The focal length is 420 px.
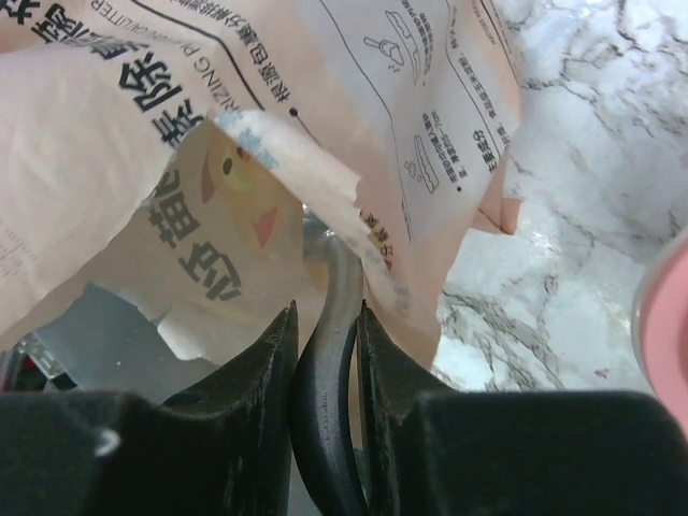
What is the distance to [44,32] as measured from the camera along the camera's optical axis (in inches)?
4.39

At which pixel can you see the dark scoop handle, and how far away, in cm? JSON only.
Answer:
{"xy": [327, 355], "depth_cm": 11.3}

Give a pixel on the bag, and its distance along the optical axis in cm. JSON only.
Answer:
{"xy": [377, 106], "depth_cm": 12.9}

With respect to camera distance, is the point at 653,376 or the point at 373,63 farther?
the point at 653,376

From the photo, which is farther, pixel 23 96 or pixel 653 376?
pixel 653 376

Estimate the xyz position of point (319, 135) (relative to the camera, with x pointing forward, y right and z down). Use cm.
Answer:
(11.9, -0.8, -3.5)

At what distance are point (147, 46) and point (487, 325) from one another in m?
0.266

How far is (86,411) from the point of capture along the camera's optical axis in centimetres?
3.4

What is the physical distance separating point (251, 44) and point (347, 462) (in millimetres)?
103

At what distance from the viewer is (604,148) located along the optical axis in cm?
22.6

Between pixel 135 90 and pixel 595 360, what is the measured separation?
0.292 metres

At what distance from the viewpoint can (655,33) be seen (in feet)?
0.654

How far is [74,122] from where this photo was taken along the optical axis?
0.291 ft

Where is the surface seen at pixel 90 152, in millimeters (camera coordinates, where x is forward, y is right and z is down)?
(89, -55, -23)

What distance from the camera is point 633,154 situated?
221 mm

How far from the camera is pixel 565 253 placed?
255 millimetres

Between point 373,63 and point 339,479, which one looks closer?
point 339,479

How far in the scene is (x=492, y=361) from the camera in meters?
0.307
